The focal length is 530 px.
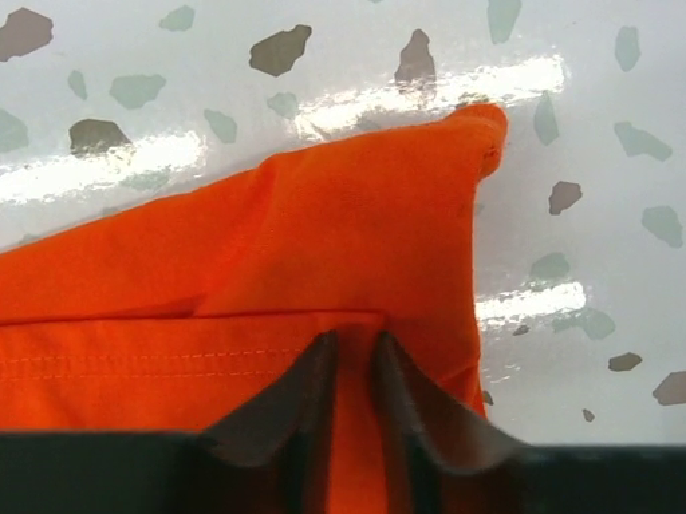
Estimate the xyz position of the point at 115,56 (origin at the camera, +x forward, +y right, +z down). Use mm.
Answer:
(159, -67, -59)

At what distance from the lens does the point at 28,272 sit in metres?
0.164

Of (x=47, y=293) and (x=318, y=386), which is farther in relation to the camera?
(x=47, y=293)

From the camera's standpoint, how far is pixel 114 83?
0.161 metres

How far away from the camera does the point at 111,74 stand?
0.526 feet

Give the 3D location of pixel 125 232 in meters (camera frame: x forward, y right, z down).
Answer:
(0.159, -0.065, -0.007)

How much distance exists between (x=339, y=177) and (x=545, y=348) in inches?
3.50

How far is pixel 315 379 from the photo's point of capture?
0.105m

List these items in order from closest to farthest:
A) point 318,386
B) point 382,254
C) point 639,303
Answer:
1. point 318,386
2. point 382,254
3. point 639,303

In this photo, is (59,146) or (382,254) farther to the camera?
(59,146)

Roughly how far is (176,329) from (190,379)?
0.051 feet

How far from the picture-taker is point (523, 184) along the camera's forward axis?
157mm

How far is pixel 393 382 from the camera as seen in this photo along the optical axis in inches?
4.18

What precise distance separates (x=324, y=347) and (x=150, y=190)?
78mm

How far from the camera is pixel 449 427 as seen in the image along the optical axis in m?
0.080

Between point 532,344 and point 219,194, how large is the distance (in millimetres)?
107

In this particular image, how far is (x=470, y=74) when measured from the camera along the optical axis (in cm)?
15.3

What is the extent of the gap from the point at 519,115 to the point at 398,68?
3.8cm

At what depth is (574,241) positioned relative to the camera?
0.522ft

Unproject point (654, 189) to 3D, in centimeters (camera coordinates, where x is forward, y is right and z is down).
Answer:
(15.5, 9.3, -2.0)

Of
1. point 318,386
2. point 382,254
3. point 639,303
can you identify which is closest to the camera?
point 318,386

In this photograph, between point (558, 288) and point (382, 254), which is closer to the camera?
point (382, 254)

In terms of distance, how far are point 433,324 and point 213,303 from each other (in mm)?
64
